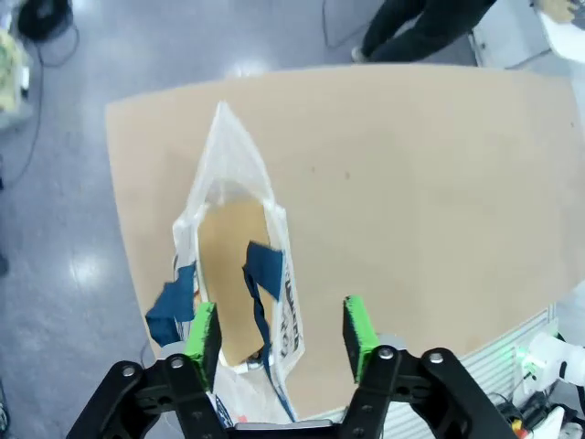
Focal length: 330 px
Operator: In this image, is the spot at [411, 143] over 40 inches away from the camera? True or false?
Robot: false
Operator: Depth estimate for the spot at [187, 95], please. Reply in plain English.
Robot: Along the camera's viewing axis, the spot at [187, 95] is 19.3 inches out.
Operator: Out of the spot at [393, 91] and the spot at [286, 36], which is closer in? Reply in plain English.
Robot: When the spot at [393, 91] and the spot at [286, 36] are compared by distance to the camera, the closer is the spot at [393, 91].
